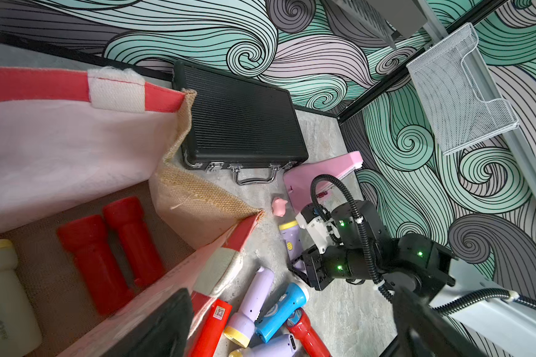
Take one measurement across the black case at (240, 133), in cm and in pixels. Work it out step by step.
Real size ≈ 21.0 cm
Edges: (239, 77), (242, 167)
Size in pixels = √((242 - 239)² + (167 - 77)²) = 90 px
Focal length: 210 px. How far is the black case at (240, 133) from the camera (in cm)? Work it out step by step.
Distance from the camera = focal length · real size / size in pixels = 210 · 21.0 / 90 = 49.0 cm
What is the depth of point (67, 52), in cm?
37.7
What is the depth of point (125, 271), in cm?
29.5
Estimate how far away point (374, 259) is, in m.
0.313
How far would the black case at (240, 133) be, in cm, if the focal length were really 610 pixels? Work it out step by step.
Distance from the camera = focal length · real size / size in pixels = 610 · 21.0 / 90 = 142.3 cm
